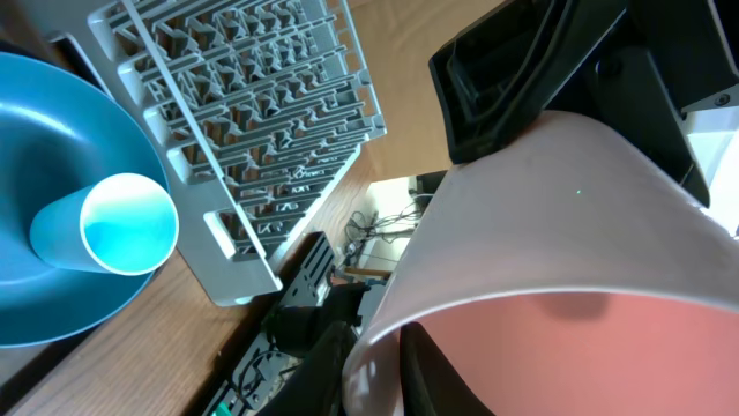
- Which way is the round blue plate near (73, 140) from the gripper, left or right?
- Pretty sure it's left.
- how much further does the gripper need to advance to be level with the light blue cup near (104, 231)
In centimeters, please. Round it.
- 20 cm.
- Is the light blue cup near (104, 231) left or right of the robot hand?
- For the light blue cup near (104, 231), it's left.
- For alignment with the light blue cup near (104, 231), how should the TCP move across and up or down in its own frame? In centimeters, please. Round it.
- It's 23 cm to the left and 8 cm down in the gripper's frame.
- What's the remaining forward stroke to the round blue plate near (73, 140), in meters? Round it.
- That'd be 0.24 m.
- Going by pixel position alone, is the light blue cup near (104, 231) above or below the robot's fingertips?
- The light blue cup near (104, 231) appears above the robot's fingertips in the image.
